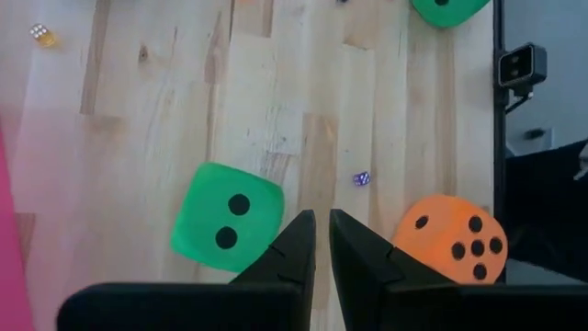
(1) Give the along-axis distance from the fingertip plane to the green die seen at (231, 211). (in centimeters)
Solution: The green die seen at (231, 211): 10.9 cm.
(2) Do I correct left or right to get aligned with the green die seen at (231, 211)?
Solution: From what I can see, left.
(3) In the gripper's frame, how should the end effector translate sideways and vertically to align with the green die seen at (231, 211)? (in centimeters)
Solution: Shift 6.1 cm to the left and 5.5 cm down.
